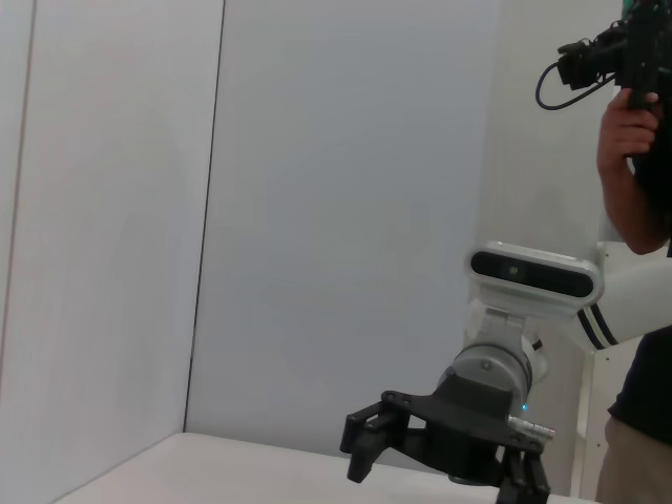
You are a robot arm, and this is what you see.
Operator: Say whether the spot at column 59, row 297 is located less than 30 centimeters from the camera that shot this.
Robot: no
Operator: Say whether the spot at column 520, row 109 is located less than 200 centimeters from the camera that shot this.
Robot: yes
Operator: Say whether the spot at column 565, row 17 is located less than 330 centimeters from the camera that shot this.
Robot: yes
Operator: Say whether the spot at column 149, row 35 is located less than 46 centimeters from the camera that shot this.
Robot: no
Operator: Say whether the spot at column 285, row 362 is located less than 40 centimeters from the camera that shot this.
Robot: no
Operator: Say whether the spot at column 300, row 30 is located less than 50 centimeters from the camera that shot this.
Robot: no
